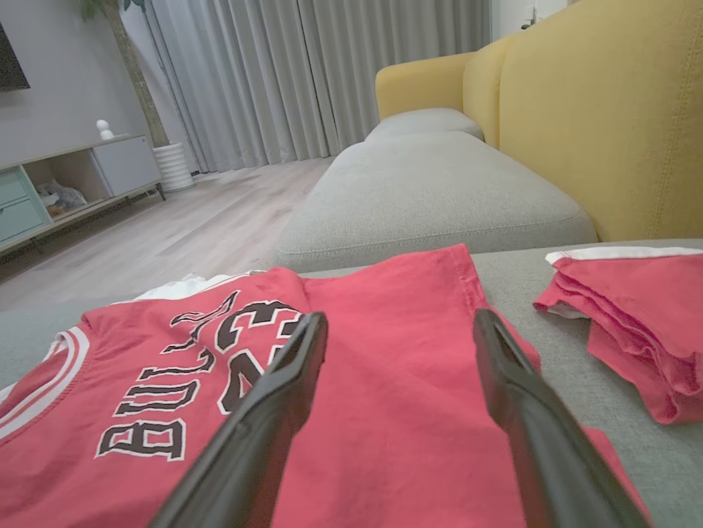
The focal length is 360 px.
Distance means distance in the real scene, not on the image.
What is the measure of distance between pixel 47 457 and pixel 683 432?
36.4cm

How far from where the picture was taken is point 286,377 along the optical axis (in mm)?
82

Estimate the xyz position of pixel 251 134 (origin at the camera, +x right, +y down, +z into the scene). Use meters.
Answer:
(-0.949, -1.235, 3.714)

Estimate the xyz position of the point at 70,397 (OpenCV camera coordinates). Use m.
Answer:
(-0.207, 0.098, 0.278)

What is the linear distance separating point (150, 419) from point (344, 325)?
5.53 inches

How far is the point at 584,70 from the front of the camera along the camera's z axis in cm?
61.5

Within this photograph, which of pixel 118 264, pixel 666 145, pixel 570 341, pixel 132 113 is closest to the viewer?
pixel 570 341

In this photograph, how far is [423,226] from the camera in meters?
0.58

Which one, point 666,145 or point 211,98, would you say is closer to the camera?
point 666,145

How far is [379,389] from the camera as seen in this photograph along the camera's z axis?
0.21 m

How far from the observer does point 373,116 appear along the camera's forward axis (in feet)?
11.36

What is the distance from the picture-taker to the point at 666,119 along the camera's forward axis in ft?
1.37

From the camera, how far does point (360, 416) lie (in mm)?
197

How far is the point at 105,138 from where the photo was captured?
2.73 meters

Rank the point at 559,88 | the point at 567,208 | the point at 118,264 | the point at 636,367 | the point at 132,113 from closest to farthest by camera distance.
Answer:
1. the point at 636,367
2. the point at 567,208
3. the point at 559,88
4. the point at 118,264
5. the point at 132,113

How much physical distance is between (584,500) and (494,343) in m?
0.04

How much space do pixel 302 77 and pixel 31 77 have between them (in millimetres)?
1890

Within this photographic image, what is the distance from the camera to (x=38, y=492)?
0.21 meters

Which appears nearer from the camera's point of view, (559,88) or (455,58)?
(559,88)

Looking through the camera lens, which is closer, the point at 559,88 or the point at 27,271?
the point at 559,88

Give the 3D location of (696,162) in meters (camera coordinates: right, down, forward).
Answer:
(0.434, -0.131, 0.408)

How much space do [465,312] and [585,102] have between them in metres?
0.59

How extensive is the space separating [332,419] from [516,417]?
0.15m
